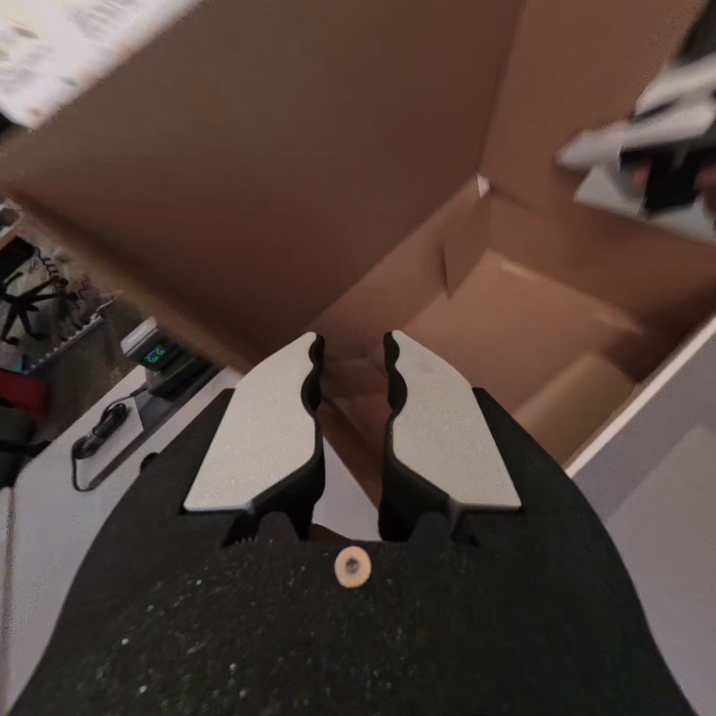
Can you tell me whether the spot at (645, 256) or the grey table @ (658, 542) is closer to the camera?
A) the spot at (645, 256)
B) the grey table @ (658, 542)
B)
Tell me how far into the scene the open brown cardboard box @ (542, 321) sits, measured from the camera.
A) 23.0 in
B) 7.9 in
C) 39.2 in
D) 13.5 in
D)
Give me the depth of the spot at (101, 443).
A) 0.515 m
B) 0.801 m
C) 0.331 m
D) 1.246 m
A)
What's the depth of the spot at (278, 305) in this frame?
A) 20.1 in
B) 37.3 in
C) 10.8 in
C)
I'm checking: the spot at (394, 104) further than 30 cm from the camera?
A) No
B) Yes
A)
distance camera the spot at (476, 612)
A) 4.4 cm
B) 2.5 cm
A)
